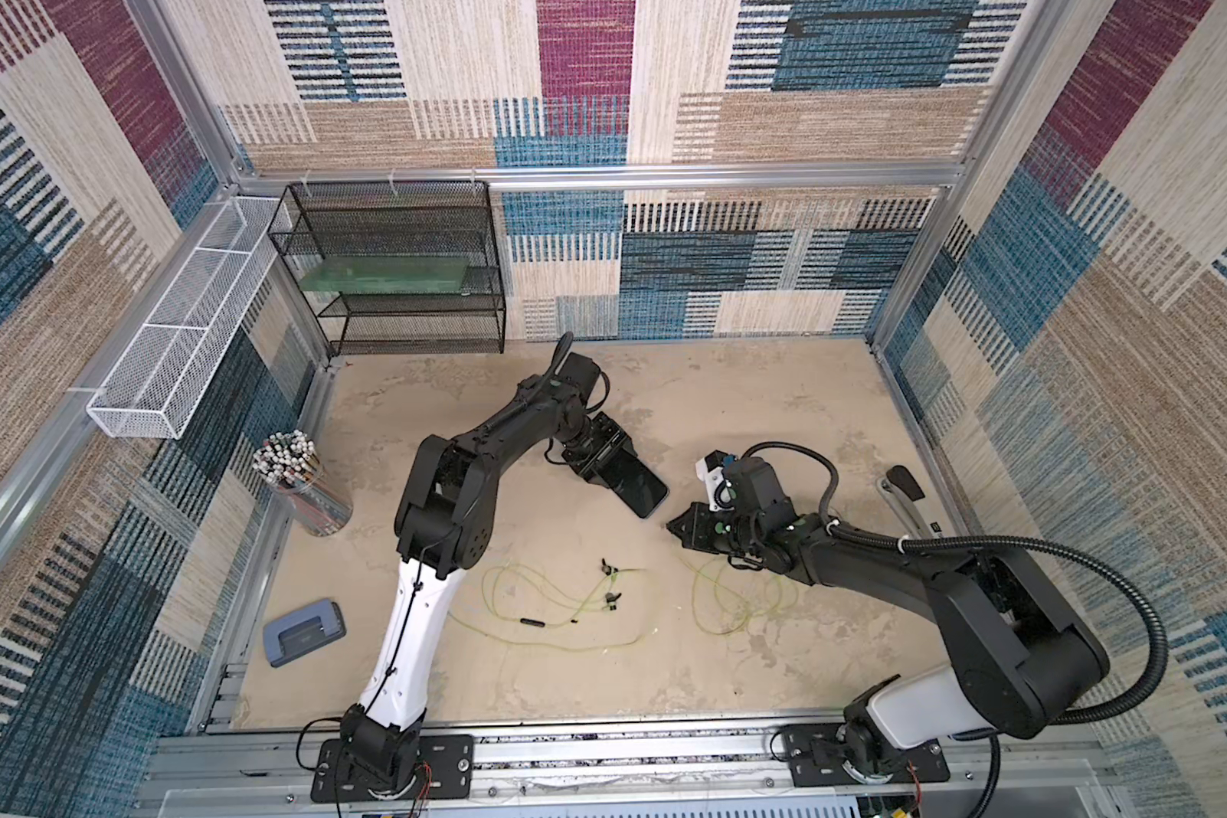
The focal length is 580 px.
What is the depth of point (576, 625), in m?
0.868
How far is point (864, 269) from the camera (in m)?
1.148
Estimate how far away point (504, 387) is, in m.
1.171
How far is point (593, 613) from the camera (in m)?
0.882
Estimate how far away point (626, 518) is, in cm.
99.1
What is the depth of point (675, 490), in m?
1.009
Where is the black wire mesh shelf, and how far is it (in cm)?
(376, 262), 108.5 cm
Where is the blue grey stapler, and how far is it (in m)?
(316, 623), 0.848 m
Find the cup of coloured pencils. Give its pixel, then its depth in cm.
(319, 505), 91.2 cm
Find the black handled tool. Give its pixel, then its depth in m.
(898, 484), 0.961 m
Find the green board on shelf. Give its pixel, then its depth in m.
(343, 274), 0.996 m
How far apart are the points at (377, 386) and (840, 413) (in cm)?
91.2
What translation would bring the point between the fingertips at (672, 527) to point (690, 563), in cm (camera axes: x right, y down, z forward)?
3.1, 6.0, 1.0
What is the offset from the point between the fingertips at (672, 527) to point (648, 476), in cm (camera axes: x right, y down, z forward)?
-3.0, -7.2, 6.3
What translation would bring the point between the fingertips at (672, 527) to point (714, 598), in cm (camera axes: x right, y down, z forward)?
6.2, 10.4, -2.5
